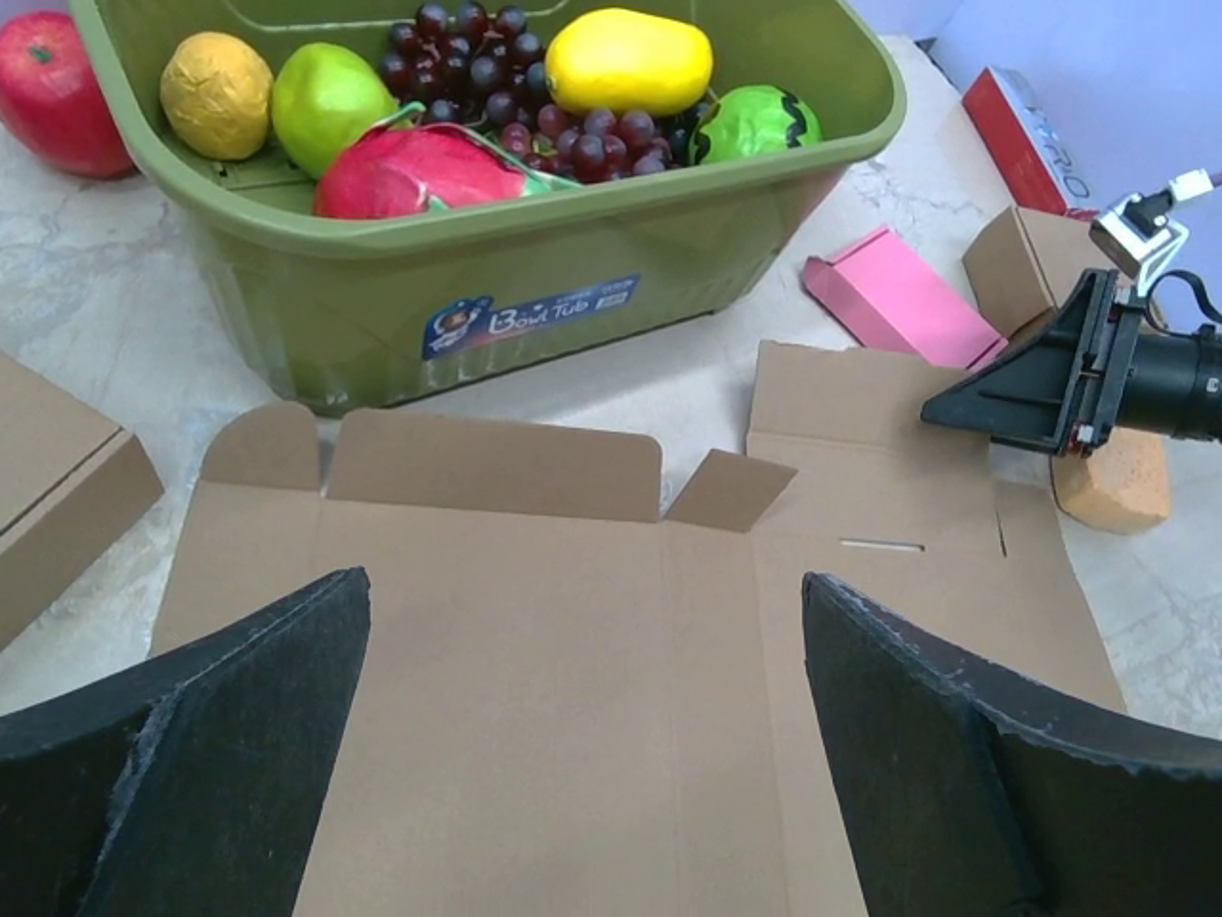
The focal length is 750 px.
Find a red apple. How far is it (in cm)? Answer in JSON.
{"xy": [52, 106], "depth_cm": 37.9}
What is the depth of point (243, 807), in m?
0.098
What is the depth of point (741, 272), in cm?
45.2
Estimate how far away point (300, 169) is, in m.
0.424
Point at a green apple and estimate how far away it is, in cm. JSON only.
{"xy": [329, 96], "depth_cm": 39.0}
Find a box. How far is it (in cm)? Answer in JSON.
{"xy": [583, 734], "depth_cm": 36.3}
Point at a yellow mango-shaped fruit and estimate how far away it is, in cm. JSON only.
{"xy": [617, 58], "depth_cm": 43.3}
